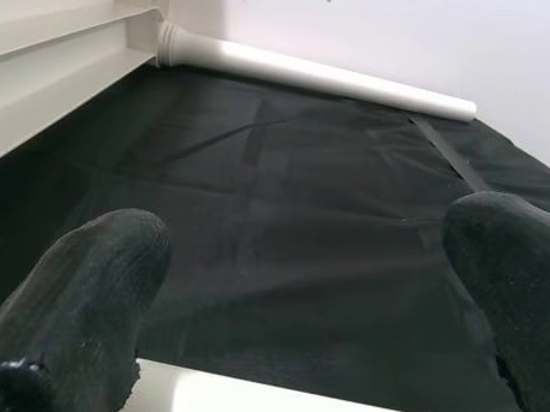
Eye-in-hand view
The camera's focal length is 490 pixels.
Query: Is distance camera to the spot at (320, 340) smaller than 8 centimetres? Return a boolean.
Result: false
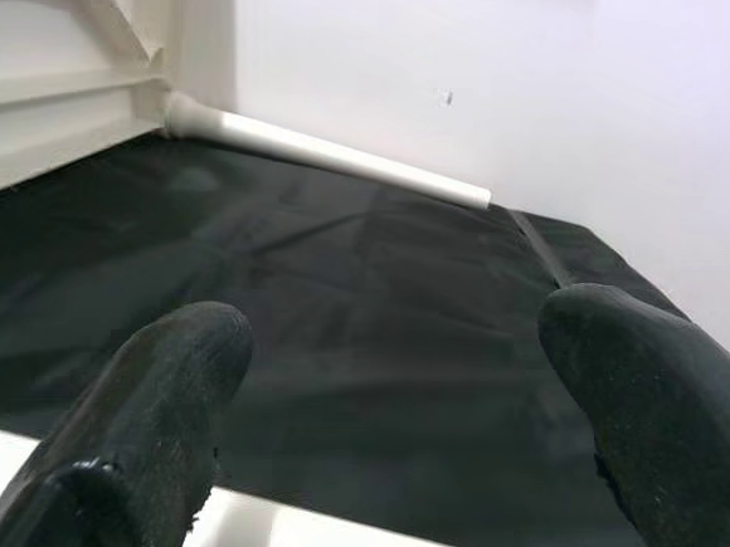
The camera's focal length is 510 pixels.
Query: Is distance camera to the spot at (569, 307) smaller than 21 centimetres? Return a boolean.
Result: true
